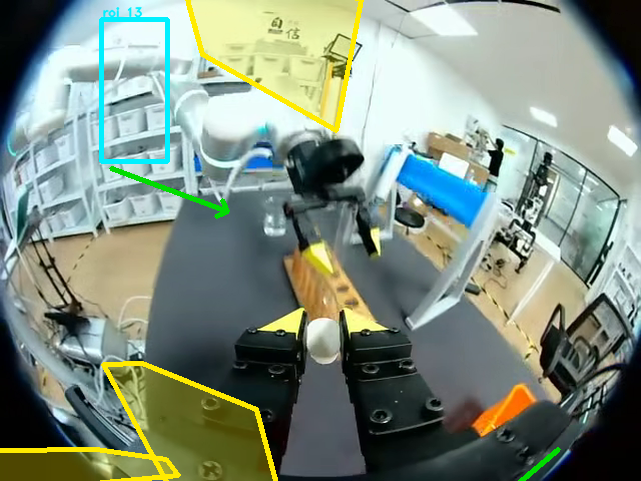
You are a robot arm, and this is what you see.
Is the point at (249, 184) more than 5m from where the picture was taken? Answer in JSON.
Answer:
{"answer": false}
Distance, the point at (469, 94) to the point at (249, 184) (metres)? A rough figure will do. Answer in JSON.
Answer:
{"answer_m": 4.2}
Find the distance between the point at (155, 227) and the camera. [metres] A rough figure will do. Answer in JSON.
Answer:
{"answer_m": 1.7}
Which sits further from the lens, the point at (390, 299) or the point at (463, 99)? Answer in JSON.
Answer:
{"answer": "point at (463, 99)"}
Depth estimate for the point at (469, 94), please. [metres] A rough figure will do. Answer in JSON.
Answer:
{"answer_m": 2.7}
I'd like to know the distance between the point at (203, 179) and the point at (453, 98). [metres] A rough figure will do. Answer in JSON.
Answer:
{"answer_m": 4.1}
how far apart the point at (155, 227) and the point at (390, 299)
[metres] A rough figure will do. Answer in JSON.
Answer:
{"answer_m": 2.3}
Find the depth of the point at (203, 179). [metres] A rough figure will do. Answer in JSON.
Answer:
{"answer_m": 1.9}
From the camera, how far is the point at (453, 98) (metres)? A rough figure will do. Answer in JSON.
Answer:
{"answer_m": 2.7}
